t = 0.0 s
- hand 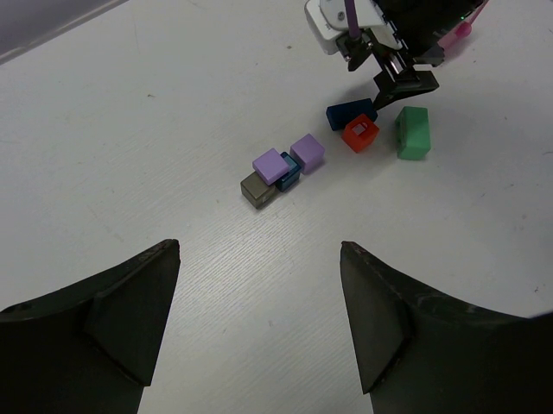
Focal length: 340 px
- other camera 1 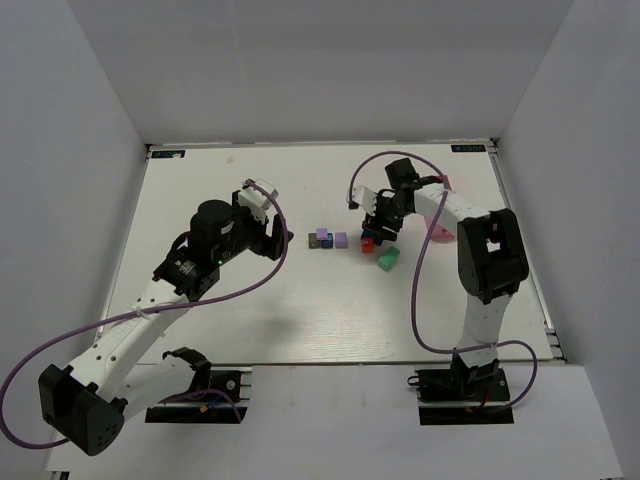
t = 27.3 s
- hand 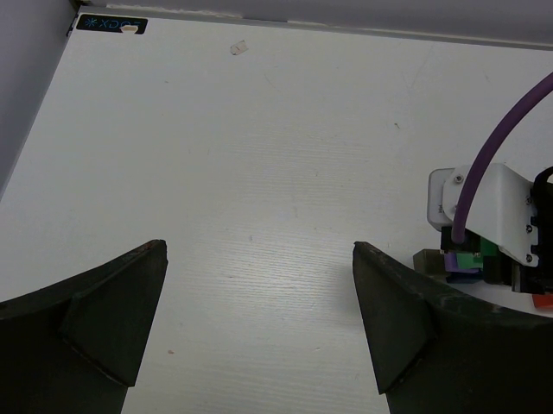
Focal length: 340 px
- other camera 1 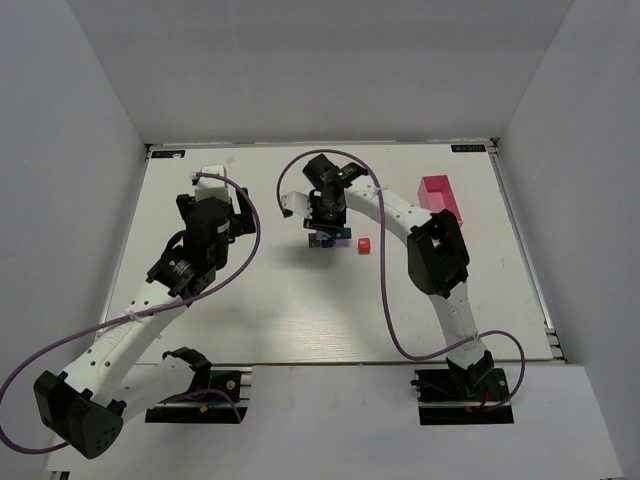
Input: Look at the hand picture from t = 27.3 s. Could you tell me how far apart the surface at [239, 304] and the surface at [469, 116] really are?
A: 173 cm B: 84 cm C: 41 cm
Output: C
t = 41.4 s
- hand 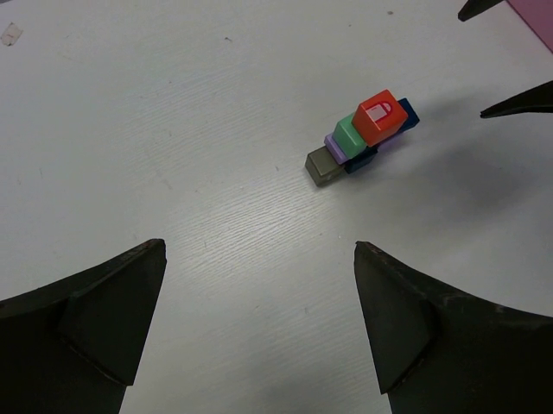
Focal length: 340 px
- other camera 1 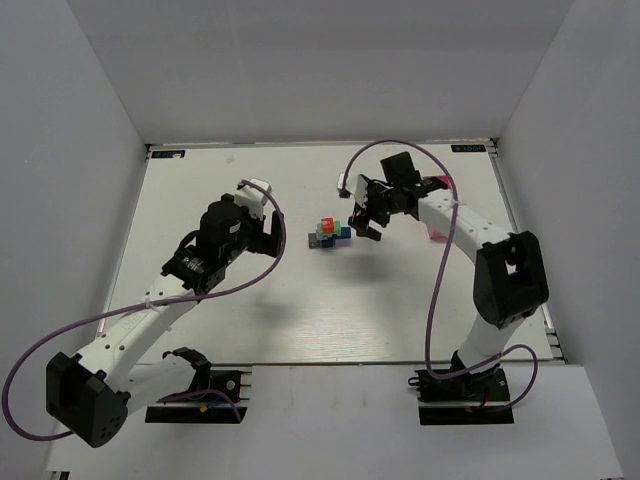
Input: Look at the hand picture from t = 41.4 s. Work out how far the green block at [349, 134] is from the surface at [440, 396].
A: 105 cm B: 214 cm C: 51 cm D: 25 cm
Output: D
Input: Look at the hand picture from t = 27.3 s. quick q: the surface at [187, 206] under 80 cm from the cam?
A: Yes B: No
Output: A
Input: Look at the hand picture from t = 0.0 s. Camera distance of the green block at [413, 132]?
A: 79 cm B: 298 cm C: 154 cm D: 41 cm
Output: D
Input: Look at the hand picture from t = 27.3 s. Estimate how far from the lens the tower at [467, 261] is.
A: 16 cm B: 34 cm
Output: B
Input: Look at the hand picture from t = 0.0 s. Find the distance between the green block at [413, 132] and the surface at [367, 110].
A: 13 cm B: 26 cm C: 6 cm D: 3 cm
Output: C
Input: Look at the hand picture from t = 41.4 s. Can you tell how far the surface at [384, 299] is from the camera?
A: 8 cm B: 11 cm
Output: B
